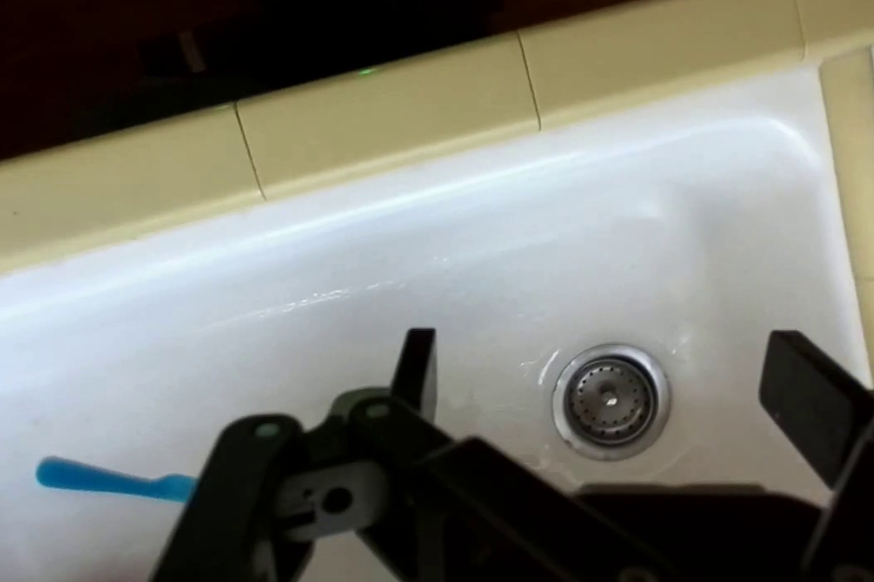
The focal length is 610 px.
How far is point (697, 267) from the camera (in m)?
0.534
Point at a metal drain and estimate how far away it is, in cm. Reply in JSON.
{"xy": [612, 390], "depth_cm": 57.1}
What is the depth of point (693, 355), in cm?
55.7
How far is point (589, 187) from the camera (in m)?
0.511
